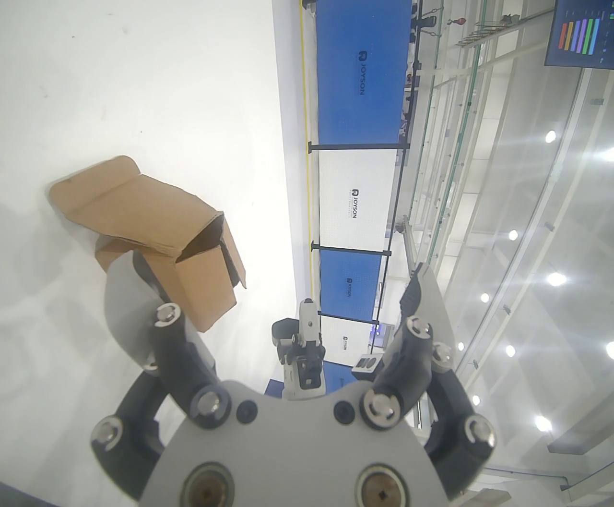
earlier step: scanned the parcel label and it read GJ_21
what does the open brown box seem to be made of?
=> cardboard
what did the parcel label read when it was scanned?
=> GJ_21
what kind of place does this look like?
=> it looks like a big, bright indoor hall with blue and white panels along the side.
Compute the depth of the carton near (143, 222) in camera coordinates. Give it in meters. Answer in JSON.
=> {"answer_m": 0.17}
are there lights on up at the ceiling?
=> yes, several are on
Nearer to camera: the spot at pixel (357, 91), or the spot at pixel (102, 230)? Answer in JSON.
=> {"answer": "spot at pixel (102, 230)"}
How far from the camera would you say the spot at pixel (369, 117) is (meters)? Answer in JSON.
=> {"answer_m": 2.58}
Distance of the spot at pixel (126, 173) from the lens (meters)? Answer in JSON.
=> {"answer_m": 0.20}
